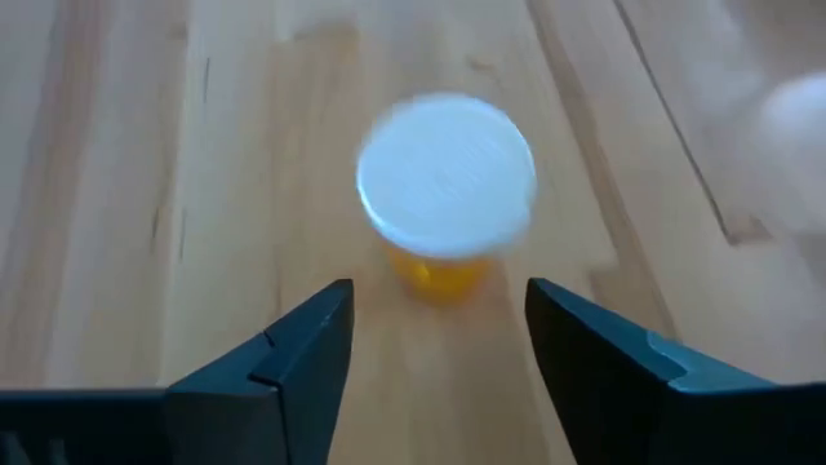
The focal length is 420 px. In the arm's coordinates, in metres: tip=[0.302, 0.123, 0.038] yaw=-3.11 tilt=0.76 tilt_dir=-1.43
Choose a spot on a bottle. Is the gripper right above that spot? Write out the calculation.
Bottle: at (445, 181)
Where the gripper would land: (454, 336)
Offset right in the image ≈ 0.000 m
Offset up in the image ≈ 0.025 m
Image right, in the arm's axes = (cos(yaw), sin(yaw)) = (cos(-3.11), sin(-3.11)) = (-1.000, -0.032)
Image up, in the arm's axes = (-sin(yaw), cos(yaw)) = (0.032, -1.000)
Move = offset right × image right + offset up × image up = 0.000 × (-1.000, -0.032) + 0.025 × (0.032, -1.000) = (0.001, -0.025) m
New position = tip + move = (0.302, 0.123) + (0.001, -0.025) = (0.303, 0.098) m
Distance to move = √(0.001² + (-0.025)²) = 0.025 m
Lined up (within 0.02 m)? 0.025 ≥ 0.02, so no
